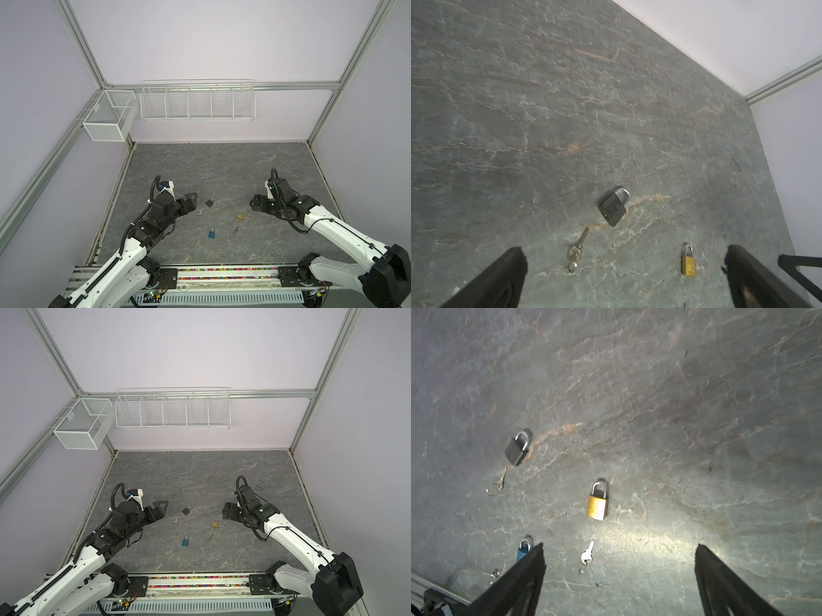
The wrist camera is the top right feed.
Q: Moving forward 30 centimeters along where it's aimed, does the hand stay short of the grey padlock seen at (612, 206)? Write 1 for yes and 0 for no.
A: 0
